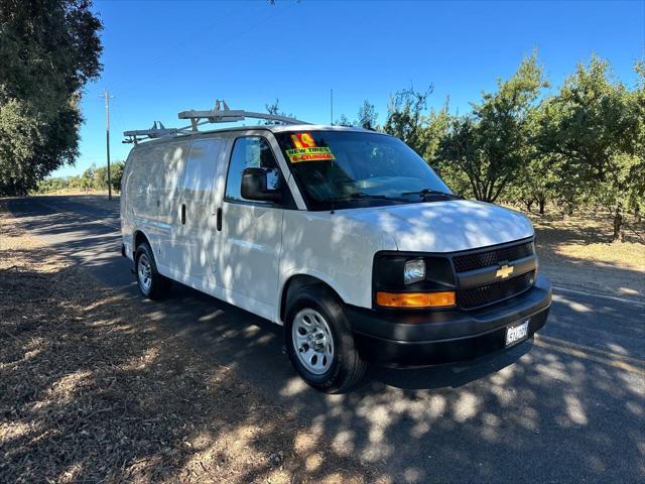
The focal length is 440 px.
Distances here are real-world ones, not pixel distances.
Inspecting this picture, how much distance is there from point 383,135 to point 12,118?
25.3m

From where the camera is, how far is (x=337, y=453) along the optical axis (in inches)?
114

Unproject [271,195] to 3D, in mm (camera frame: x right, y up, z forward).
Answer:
(-443, 408, 3785)

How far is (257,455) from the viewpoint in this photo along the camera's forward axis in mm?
2836

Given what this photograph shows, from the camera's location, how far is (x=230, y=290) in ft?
14.8

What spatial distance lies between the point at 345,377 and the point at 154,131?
5.18m

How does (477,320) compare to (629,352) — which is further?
(629,352)

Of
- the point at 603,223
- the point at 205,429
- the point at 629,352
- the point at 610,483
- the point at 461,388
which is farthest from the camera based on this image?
the point at 603,223

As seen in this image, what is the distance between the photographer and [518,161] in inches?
653

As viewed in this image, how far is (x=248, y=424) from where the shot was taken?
126 inches

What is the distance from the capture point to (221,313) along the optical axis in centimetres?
582

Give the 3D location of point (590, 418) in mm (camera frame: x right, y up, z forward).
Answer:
(2024, -1338, 3291)

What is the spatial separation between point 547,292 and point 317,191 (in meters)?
2.17

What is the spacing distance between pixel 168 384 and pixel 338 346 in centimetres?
159

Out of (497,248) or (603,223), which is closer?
(497,248)

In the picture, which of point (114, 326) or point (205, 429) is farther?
point (114, 326)

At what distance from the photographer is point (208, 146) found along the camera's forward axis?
489 cm

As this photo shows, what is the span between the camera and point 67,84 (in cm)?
1108

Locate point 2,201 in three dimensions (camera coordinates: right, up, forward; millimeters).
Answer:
(-29970, 3823, 40750)

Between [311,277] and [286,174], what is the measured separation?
94cm

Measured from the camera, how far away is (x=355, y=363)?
3307mm

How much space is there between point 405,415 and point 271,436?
104cm

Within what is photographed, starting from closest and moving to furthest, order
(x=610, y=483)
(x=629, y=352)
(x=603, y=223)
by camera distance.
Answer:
(x=610, y=483) → (x=629, y=352) → (x=603, y=223)
